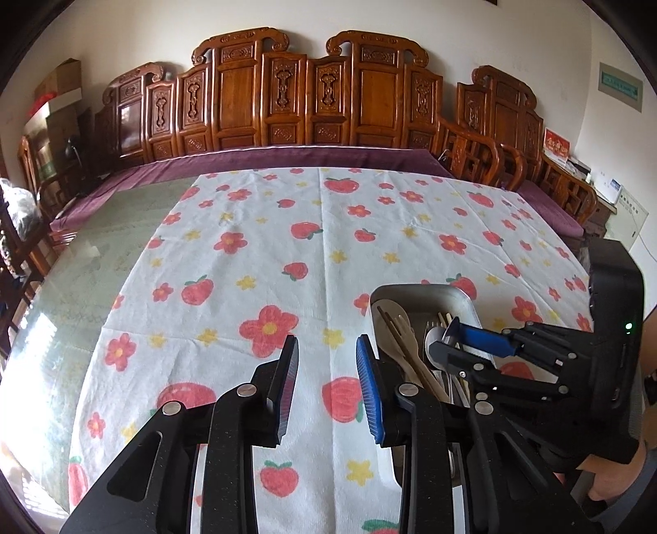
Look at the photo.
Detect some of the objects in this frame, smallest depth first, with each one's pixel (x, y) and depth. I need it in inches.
1. wooden chopsticks: [428, 381]; 8.7 in
2. wooden spoon: [384, 340]; 10.0 in
3. metal tray: [422, 303]; 11.3 in
4. strawberry print tablecloth: [244, 261]; 14.2 in
5. wooden armchair: [469, 155]; 32.5 in
6. carved wooden sofa: [245, 88]; 36.8 in
7. purple seat cushion: [420, 161]; 39.6 in

